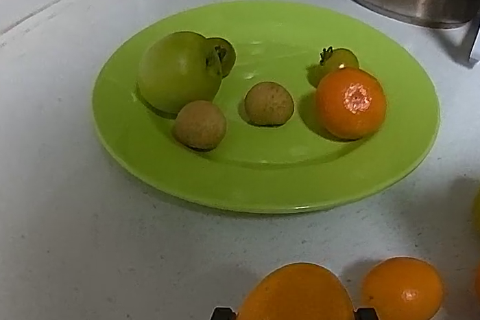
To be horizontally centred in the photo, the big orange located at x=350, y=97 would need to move left.
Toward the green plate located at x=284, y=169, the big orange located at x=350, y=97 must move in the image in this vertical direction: down.
